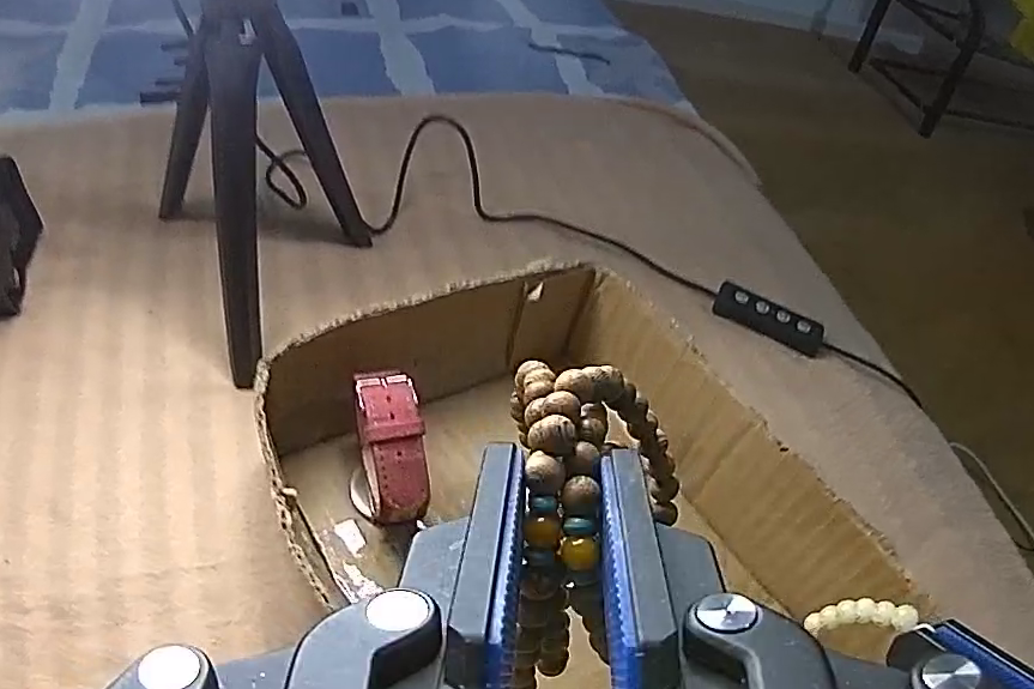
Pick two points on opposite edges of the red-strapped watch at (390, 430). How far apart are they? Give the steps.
Physical size: about 5.4 cm
Edge pixels: (385, 371), (399, 522)
Size in the image = sqrt((399 - 385)^2 + (522 - 371)^2) = 152 px
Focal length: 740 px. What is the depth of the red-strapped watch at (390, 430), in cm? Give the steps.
Distance from the camera = focal length * physical size / size in the image = 740 * 5.4 / 152 = 26.3 cm
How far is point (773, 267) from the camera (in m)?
0.49
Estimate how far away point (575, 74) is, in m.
0.65
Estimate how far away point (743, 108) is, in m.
1.48
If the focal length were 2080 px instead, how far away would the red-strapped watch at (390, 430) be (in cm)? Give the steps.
Distance from the camera = focal length * physical size / size in the image = 2080 * 5.4 / 152 = 73.9 cm
